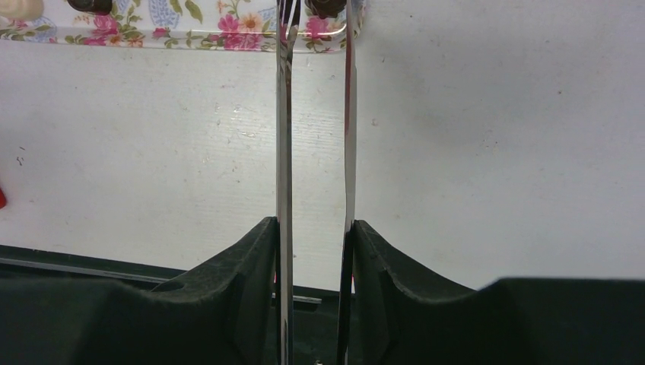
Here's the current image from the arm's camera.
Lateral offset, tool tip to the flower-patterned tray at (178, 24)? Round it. Left: 4in.
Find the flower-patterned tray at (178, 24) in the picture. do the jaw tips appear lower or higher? Lower.
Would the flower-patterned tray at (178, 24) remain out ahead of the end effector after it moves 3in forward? Yes.
